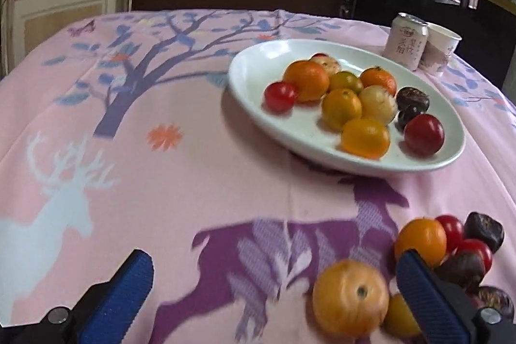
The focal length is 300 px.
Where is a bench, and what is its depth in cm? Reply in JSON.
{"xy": [191, 189], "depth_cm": 21.0}
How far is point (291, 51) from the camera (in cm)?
36.1
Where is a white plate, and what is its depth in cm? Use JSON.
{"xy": [248, 78], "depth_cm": 29.5}
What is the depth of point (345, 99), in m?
0.252
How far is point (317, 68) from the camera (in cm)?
28.0
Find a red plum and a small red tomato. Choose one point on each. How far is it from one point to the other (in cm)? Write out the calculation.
Red plum: pixel (424, 134), depth ≈ 24.4 cm
Small red tomato: pixel (280, 95), depth ≈ 26.6 cm
Offset across the image ≈ 13.5 cm
Depth offset = 26.6 − 24.4 = 2.2 cm
Straight-line distance = √(offset across the image² + depth offset²) = √(13.5² + 2.2²) = 13.7 cm
